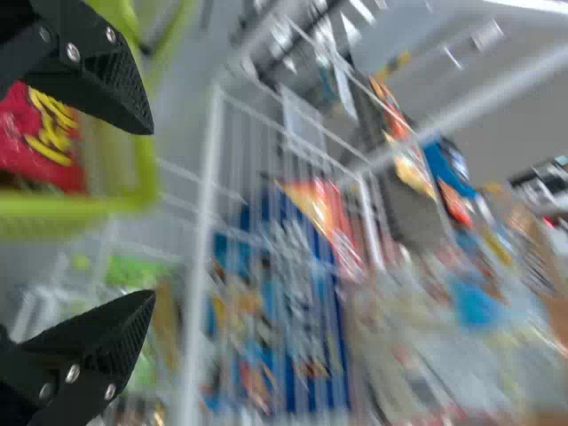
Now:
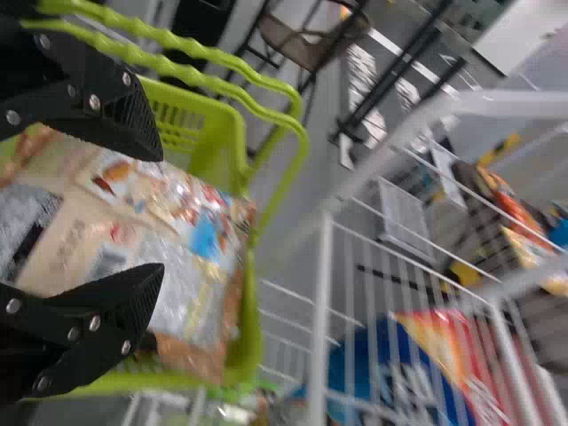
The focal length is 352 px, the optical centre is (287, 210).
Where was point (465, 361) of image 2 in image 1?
[332, 217]
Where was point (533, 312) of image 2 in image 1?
[399, 204]
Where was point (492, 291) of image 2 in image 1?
[360, 169]
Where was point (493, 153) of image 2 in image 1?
[388, 69]
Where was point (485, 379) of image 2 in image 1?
[346, 230]
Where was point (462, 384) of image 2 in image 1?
[327, 232]
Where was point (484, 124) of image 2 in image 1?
[382, 40]
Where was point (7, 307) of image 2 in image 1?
on the gripper
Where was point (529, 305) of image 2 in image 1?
[396, 198]
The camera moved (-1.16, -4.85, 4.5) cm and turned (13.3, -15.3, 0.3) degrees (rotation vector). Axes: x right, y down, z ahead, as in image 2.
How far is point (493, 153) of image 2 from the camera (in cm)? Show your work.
Same point in image 1: (388, 69)
Lens distortion: small
Without the rotation = (388, 69) rotated by (-13.3, 15.3, -0.3) degrees = (490, 146)
Disparity in y = 146 - 153 = -7 px, too small to triangulate
Depth by eye ≈ 204.4 cm
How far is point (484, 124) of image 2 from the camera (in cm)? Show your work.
Same point in image 1: (382, 40)
Lens distortion: small
Without the rotation = (382, 40) rotated by (-13.3, 15.3, -0.3) degrees = (480, 119)
Disparity in y = 119 - 124 = -5 px, too small to triangulate
Depth by eye ≈ 222.1 cm
